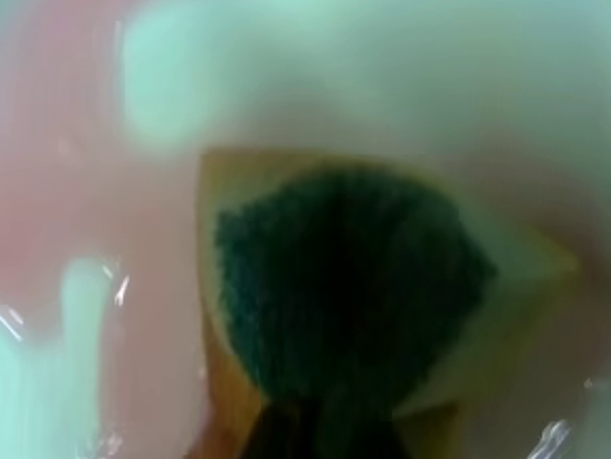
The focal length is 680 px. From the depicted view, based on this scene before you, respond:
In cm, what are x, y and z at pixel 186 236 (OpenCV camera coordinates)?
(-1.9, 0.1, 11.0)

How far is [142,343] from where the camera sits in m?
0.111

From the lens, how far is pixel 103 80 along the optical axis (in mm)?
106

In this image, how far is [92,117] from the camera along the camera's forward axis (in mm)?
107

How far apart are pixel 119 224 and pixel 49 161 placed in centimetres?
1.5

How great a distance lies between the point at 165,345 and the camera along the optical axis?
111 millimetres

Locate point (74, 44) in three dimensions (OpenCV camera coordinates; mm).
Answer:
(-36, -29, 104)

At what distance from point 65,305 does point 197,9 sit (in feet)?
0.171

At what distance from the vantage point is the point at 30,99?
0.105 metres

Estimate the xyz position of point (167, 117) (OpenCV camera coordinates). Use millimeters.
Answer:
(-22, -18, 108)

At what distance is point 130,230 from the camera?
0.362 ft

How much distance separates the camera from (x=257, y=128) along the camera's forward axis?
0.108 metres

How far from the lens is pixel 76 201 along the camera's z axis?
11.0 cm

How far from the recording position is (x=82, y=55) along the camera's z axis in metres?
0.105
